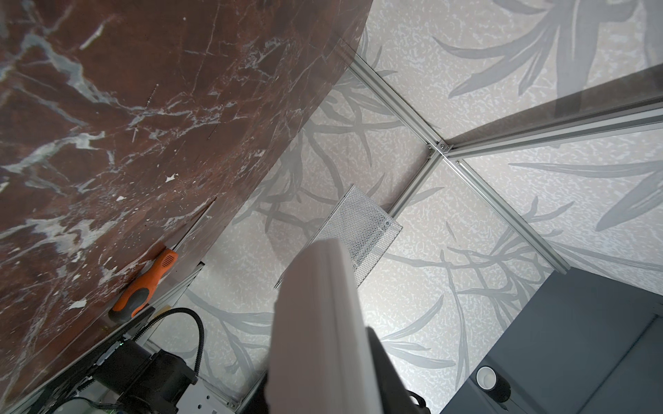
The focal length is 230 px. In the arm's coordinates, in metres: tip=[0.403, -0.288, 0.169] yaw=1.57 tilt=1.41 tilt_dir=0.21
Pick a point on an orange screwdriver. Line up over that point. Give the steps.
Orange screwdriver: pixel (134, 298)
Where the gripper would land: left of the image
Error right in the image: about -0.242 m (as if seen from straight overhead; perspective puts the point's pixel right of the landing spot)
Error up in the image: about -0.201 m
Image right, in the arm's axes = (cos(yaw), sin(yaw)) = (cos(1.57), sin(1.57)) = (0.001, 1.000)
Image up, in the arm's axes = (-sin(yaw), cos(yaw)) = (-1.000, 0.001)
Move = error right * image right + error up * image up = -0.242 * (0.001, 1.000) + (-0.201) * (-1.000, 0.001) = (0.201, -0.242) m
Goal = tip + move = (0.403, -0.288) + (0.201, -0.242) = (0.604, -0.530) m
Distance to move = sqrt(0.201^2 + (-0.242)^2) = 0.315 m
Lined up to begin with (within 0.02 m)? 0.315 >= 0.02, so no
